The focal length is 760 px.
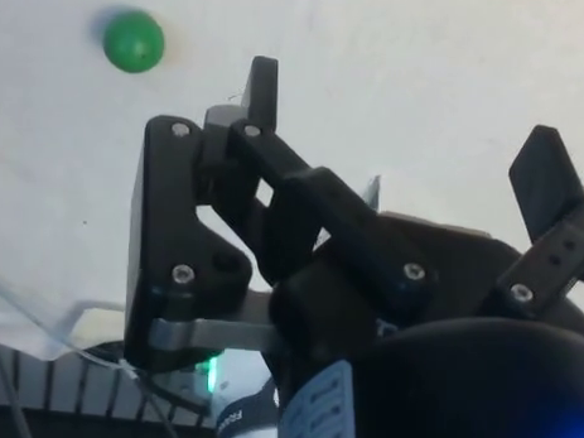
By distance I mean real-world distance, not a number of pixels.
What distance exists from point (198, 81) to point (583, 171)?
0.353 meters

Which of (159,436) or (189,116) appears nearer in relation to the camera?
(189,116)

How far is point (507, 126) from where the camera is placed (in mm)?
658

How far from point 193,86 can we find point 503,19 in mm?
246

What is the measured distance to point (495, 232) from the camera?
0.754 meters

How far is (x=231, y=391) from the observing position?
76.5 cm

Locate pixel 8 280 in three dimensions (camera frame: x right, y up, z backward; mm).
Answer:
(-296, -65, -804)

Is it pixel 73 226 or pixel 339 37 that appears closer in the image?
pixel 339 37

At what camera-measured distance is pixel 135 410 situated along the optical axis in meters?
1.014

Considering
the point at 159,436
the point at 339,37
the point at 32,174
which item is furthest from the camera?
the point at 159,436

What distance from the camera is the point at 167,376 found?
3.049ft

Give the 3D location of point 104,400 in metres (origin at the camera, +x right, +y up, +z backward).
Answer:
(-0.243, -0.235, -0.993)

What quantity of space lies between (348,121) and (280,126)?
58 mm

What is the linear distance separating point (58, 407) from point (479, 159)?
641 mm

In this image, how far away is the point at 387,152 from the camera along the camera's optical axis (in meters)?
0.677

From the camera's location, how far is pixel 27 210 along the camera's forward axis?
0.726 meters

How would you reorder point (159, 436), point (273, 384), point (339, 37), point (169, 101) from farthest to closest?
point (159, 436)
point (273, 384)
point (169, 101)
point (339, 37)

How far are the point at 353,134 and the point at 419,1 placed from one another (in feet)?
0.439

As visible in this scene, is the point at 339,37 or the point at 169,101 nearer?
the point at 339,37

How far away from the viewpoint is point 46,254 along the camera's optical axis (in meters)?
0.772

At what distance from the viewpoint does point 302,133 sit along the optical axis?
66.0 cm

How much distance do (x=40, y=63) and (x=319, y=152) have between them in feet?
0.790

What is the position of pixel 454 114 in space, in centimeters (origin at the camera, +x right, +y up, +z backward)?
(13.7, 8.8, -64.8)
